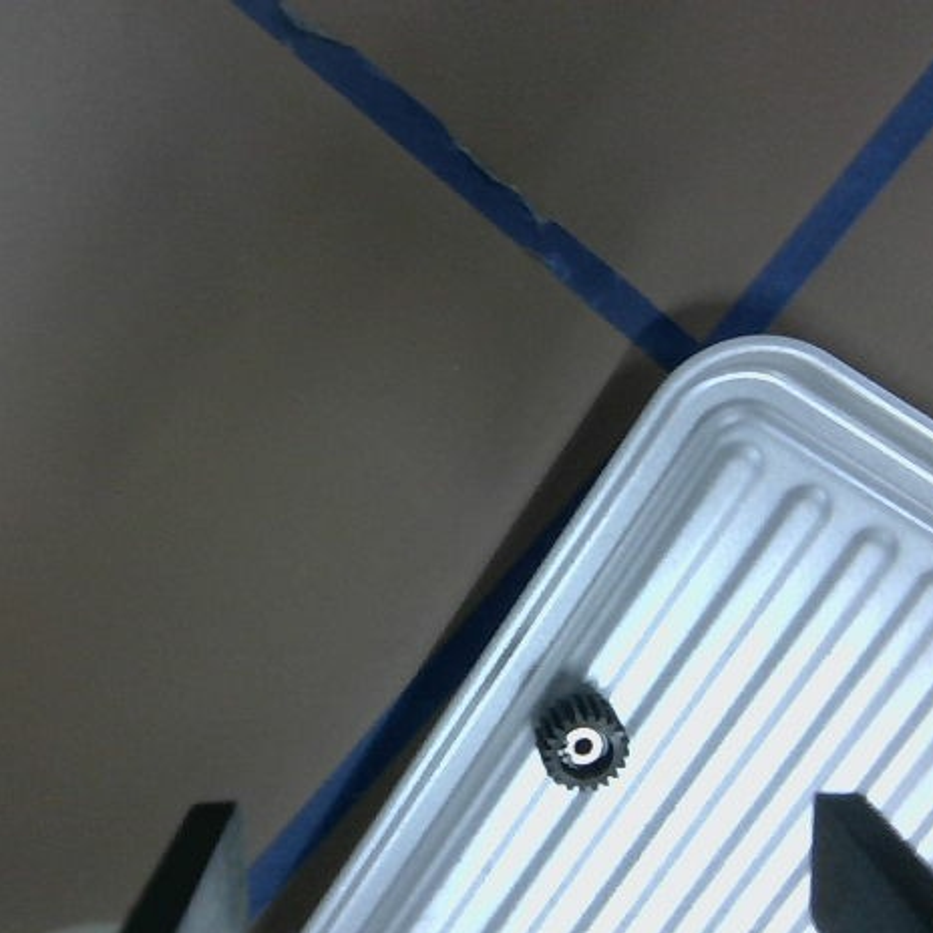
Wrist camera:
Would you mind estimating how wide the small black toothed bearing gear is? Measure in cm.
2.0

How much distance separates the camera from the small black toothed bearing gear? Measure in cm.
22.5

